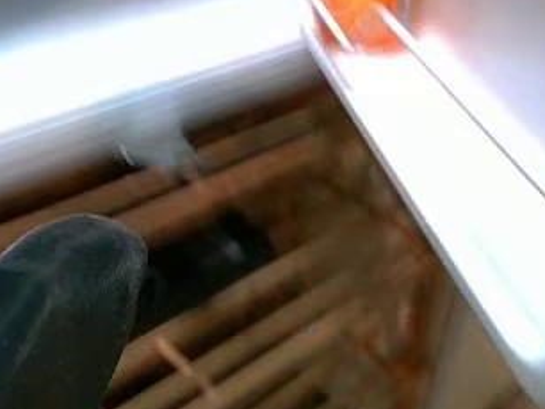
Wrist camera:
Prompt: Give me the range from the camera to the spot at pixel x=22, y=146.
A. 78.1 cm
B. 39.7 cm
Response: B.

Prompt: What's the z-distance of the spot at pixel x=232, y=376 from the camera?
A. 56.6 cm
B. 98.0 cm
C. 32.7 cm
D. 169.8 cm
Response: A.

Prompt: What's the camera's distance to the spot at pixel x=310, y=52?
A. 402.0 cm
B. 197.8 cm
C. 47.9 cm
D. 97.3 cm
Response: C.

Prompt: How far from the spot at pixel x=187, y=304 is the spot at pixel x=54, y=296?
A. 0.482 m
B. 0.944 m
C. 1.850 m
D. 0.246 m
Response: A.

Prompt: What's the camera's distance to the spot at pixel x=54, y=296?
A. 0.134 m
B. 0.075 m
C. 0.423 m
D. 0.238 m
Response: B.

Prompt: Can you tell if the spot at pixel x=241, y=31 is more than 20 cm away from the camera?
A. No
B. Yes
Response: B.

